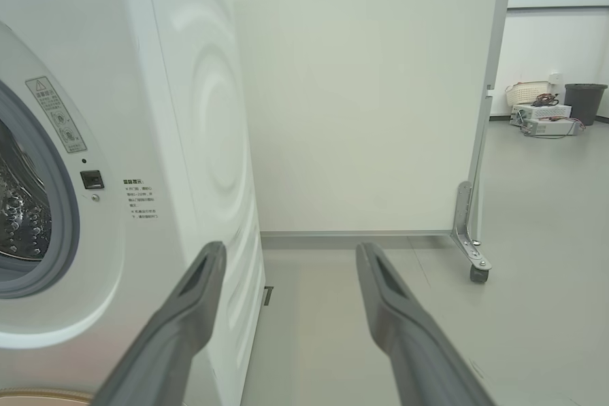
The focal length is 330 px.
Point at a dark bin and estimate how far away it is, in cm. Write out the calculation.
Position in the image: (584, 102)
Opposite edges: (563, 102), (598, 105)
Apparent size = sqrt((598 - 563)**2 + (105 - 102)**2) = 35 px
Actual size ~ 28.4 cm
Distance from the camera = focal length * actual size / apparent size = 330 * 28.4 / 35 = 267.8 cm
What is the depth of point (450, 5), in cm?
75.9
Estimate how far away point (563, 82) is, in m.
2.945
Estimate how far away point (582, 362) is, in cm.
63.9
